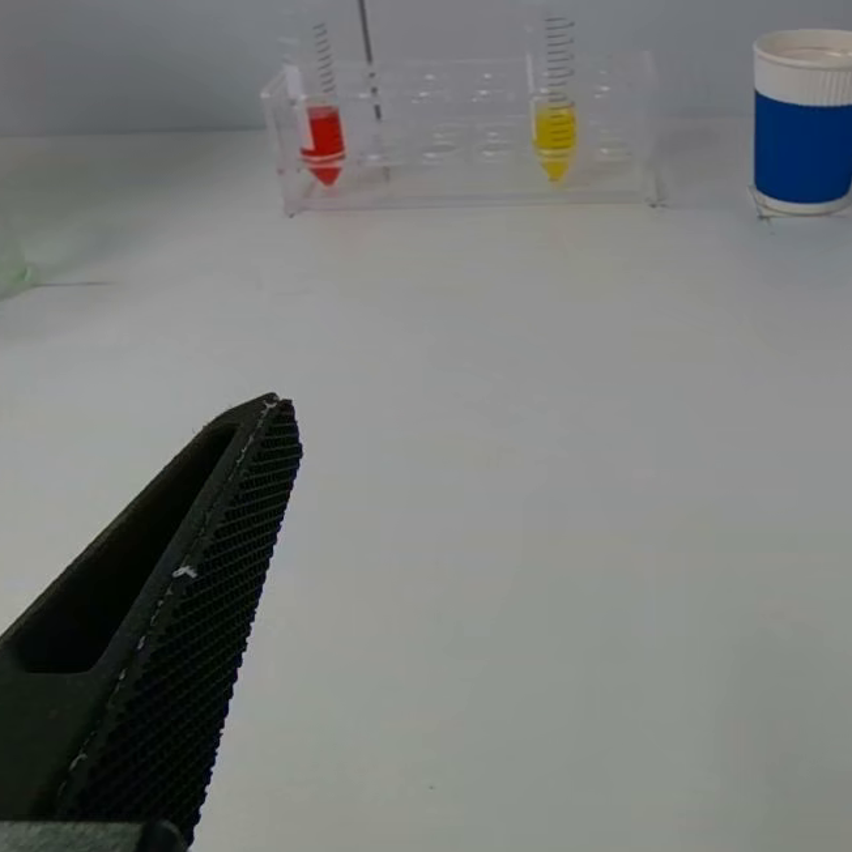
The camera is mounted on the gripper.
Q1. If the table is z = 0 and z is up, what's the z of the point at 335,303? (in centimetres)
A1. 0

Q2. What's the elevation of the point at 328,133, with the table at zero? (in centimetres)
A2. 4

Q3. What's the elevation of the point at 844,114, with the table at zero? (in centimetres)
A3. 6

